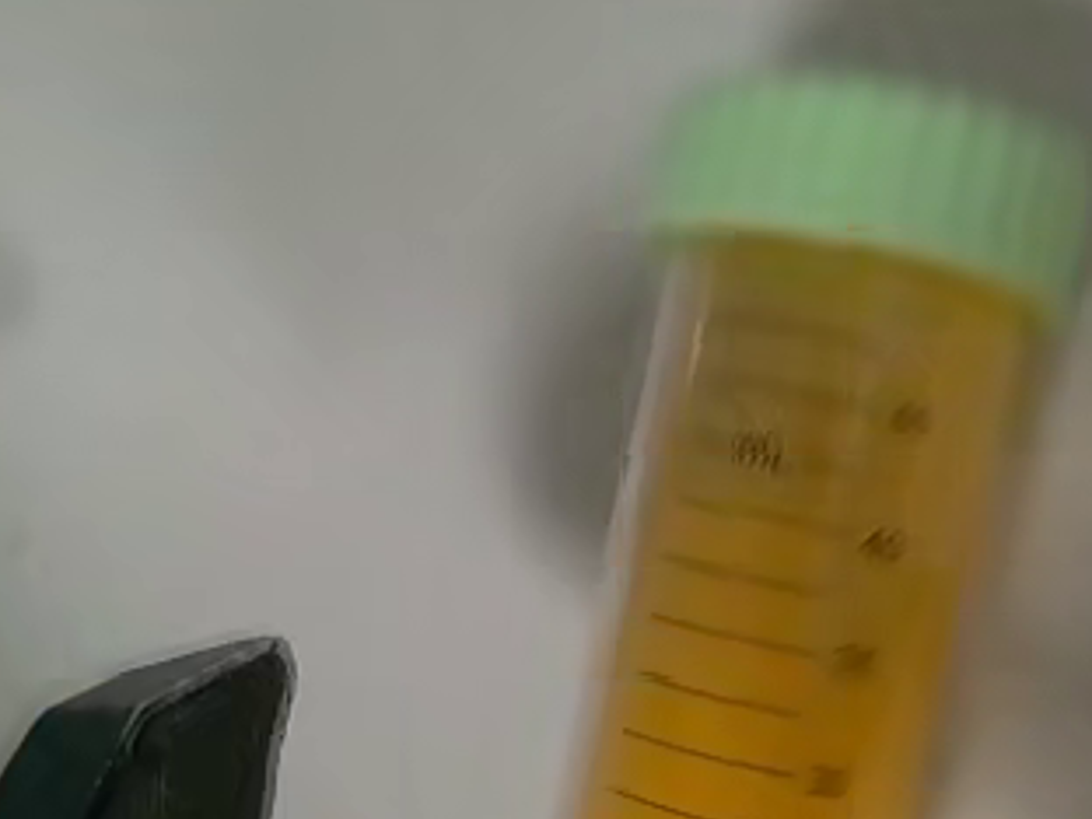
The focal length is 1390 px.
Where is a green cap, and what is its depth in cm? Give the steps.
Position in the image: (960, 183)
Endpoints: (670, 133), (1084, 223)
Apparent size = √((1084 - 670)² + (223 - 133)²) = 424 px
Physical size ≈ 3.2 cm
Distance from the camera = focal length × physical size / apparent size = 1390 × 3.2 / 424 = 10.5 cm
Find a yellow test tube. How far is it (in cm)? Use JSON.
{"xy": [869, 236], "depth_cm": 9.8}
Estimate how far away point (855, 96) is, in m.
0.099
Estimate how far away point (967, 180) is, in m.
0.097
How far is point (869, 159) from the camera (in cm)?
9.8
